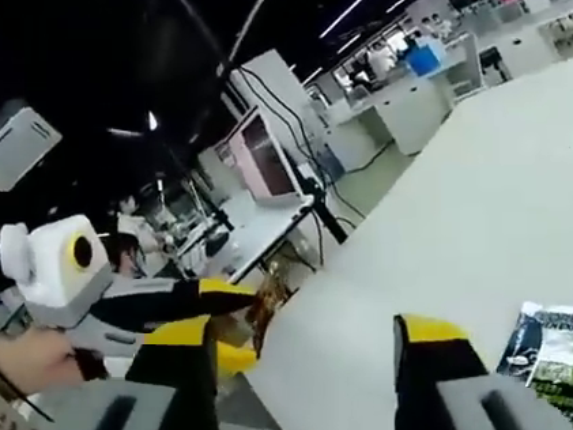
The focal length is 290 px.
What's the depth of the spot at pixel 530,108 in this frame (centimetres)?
About 49.5 centimetres from the camera.
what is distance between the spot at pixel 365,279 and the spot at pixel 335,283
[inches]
roughly 2.9 inches
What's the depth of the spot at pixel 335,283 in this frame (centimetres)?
It's about 54.6 centimetres away.
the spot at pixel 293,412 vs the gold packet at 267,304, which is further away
The spot at pixel 293,412 is deeper.
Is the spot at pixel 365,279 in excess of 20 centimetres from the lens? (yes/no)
yes
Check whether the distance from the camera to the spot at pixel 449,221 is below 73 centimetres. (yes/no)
yes
